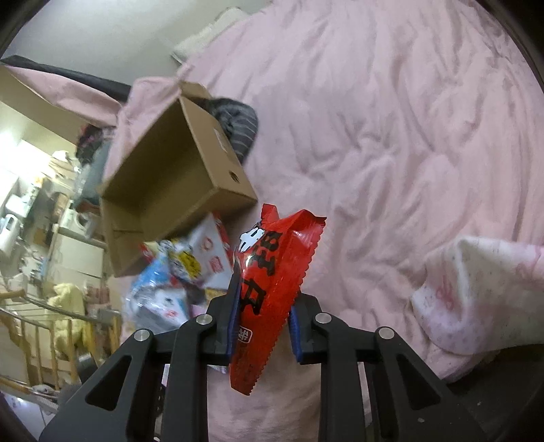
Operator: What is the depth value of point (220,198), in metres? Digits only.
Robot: 0.233
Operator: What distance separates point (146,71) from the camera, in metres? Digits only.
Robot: 1.083
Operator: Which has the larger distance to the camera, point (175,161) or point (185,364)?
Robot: point (175,161)
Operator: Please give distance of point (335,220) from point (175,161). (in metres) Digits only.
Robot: 0.330
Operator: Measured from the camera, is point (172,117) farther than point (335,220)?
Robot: Yes
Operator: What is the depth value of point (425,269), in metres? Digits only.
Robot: 0.134
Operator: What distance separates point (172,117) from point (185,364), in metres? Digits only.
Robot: 0.339
